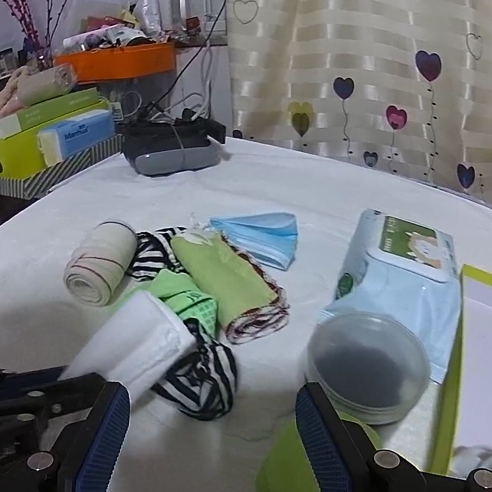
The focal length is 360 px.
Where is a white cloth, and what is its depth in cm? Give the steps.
Position in the image: (145, 339)
Edges: (99, 328), (155, 382)
Apparent span = √((155 − 99)² + (382 − 328)²) = 78 px
True span ≈ 4.4 cm
Distance from the camera = focal length × true span ÷ apparent span = 360 × 4.4 ÷ 78 = 20.3 cm
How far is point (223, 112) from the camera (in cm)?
76.9
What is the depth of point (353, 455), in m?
0.077
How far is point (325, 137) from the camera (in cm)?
63.9
